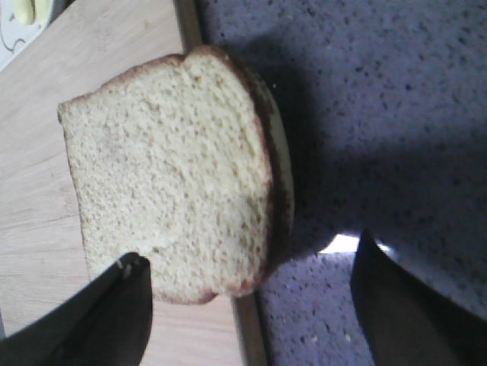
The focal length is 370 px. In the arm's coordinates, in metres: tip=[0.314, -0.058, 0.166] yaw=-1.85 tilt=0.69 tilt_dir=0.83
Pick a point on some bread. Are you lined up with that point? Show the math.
Bread: pixel (176, 148)
Spot straight below the gripper: (329, 239)
Error right in the picture ≈ -0.056 m
Error up in the picture ≈ 0.041 m
Picture right, in the arm's axes = (cos(yaw), sin(yaw)) = (cos(-1.85), sin(-1.85)) = (-0.276, -0.961)
Picture up, in the arm's axes = (-sin(yaw), cos(yaw)) = (0.961, -0.276)
Move = error right × picture right + error up × picture up = -0.056 × (-0.276, -0.961) + 0.041 × (0.961, -0.276) = (0.055, 0.042) m
Goal = tip + move = (0.314, -0.058) + (0.055, 0.042) = (0.369, -0.016) m
Distance to move = √(0.055² + 0.042²) = 0.069 m
Lined up (within 0.02 m)? 0.069 ≥ 0.02, so no
